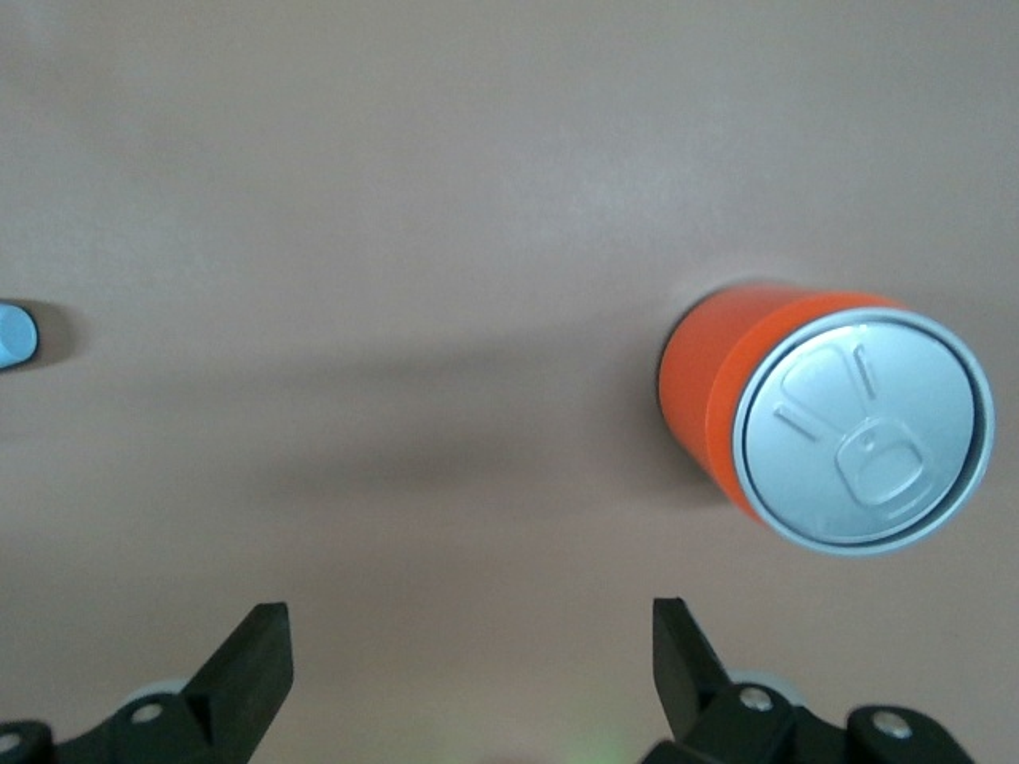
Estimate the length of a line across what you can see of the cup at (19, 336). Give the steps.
True size ≈ 5.5 cm
Opposite edges: (19, 306), (19, 365)
Size in the image = 365 − 306 = 59 px
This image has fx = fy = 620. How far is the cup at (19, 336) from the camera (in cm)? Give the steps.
Depth = focal length × true size / size in the image = 620 × 5.5 / 59 = 57.8 cm
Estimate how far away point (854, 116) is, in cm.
53.5
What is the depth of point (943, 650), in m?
0.633
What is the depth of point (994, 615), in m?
0.623
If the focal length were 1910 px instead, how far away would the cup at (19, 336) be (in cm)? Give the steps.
Depth = focal length × true size / size in the image = 1910 × 5.5 / 59 = 178.1 cm
